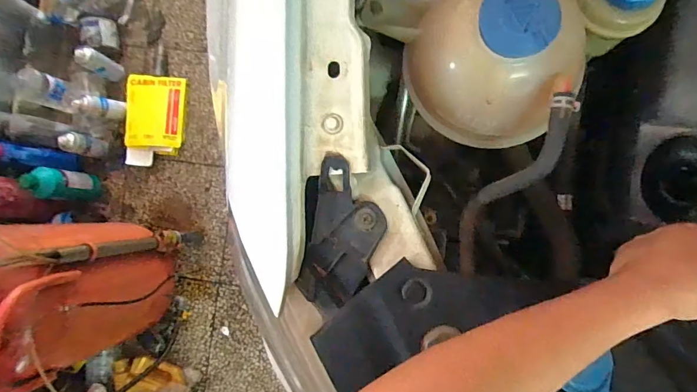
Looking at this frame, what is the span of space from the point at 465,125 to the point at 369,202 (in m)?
0.114

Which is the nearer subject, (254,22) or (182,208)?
(254,22)

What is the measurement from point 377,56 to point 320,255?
0.969 feet

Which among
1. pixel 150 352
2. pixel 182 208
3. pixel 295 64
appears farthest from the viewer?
pixel 182 208

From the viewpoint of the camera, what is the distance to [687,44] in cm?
41.3

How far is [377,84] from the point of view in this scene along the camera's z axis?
55.1 centimetres

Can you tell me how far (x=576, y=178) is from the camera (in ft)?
1.541

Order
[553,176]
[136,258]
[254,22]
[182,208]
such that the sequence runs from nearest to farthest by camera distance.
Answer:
[254,22] → [553,176] → [136,258] → [182,208]

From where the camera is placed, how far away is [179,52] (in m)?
1.461

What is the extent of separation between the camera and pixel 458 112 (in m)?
0.376

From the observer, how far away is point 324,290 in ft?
1.201

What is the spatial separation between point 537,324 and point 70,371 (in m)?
1.387

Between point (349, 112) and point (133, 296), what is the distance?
3.492 feet

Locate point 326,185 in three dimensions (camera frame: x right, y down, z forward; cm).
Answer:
(-1.9, -0.9, 35.6)

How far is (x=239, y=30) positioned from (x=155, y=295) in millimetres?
1089

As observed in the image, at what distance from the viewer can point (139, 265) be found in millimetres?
1155

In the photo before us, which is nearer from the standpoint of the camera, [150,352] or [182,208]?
[150,352]

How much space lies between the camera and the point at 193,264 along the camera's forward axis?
4.568 feet

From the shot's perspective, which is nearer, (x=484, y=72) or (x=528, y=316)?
(x=528, y=316)

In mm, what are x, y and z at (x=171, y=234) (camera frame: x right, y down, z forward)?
(-542, 118, 1269)

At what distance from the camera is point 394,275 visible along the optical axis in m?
0.351

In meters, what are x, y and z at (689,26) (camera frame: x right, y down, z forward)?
(0.339, -0.169, 0.412)

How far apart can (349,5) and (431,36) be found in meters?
0.084
